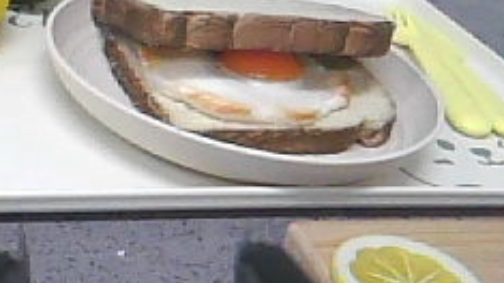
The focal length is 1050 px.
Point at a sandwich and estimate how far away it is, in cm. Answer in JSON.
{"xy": [245, 69], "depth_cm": 50.5}
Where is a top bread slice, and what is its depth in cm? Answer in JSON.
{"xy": [159, 16], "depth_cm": 48.1}
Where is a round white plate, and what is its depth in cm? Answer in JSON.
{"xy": [73, 37], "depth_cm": 55.4}
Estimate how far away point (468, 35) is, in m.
0.66
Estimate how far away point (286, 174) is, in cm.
44.9
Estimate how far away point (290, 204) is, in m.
0.45
